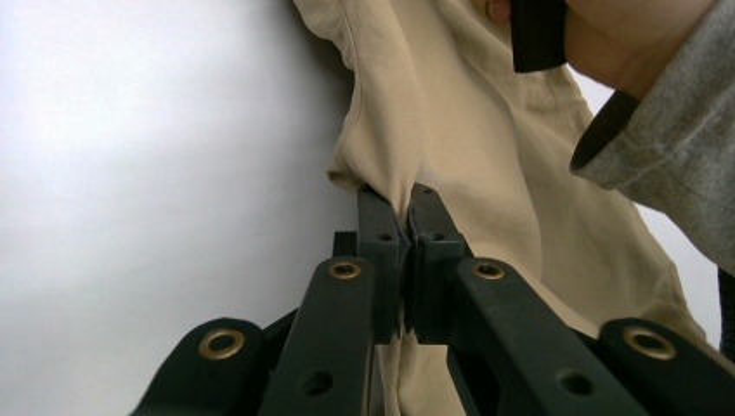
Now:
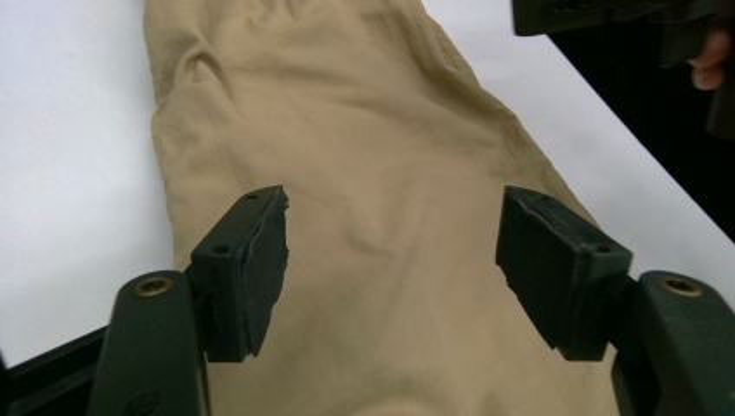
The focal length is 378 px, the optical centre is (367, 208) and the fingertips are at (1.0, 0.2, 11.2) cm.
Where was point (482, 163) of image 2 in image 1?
[523, 97]
